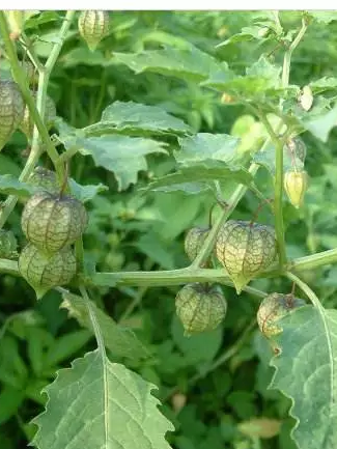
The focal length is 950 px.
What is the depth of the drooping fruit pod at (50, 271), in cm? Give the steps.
Opposite edges: (18, 270), (76, 270)
Real size ~ 2.1 cm
Size in the image = 76 - 18 = 58 px
Distance = focal length * real size / size in the image = 950 * 2.1 / 58 = 34.4 cm
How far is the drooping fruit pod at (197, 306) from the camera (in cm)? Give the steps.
Opposite edges: (198, 282), (198, 333)
Real size ~ 2.0 cm
Size in the image = 333 - 282 = 51 px
Distance = focal length * real size / size in the image = 950 * 2.0 / 51 = 37.3 cm
